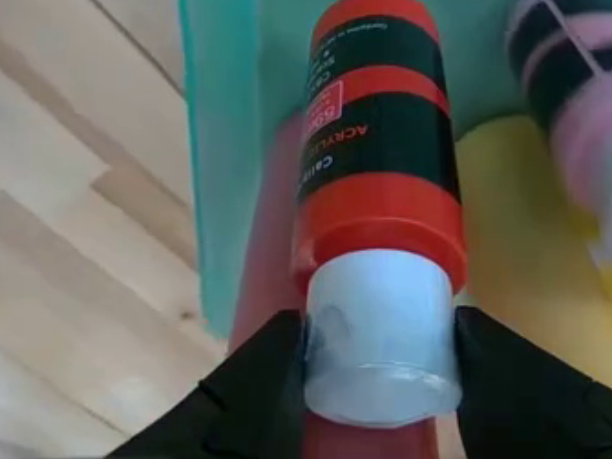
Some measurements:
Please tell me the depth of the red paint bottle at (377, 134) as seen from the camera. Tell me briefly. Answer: About 11.1cm.
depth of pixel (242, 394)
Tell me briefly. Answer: About 7.3cm from the camera.
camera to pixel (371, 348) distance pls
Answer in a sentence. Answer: The depth is 8.8cm.
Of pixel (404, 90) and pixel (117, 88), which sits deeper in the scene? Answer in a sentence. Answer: Pixel (117, 88) is further away.
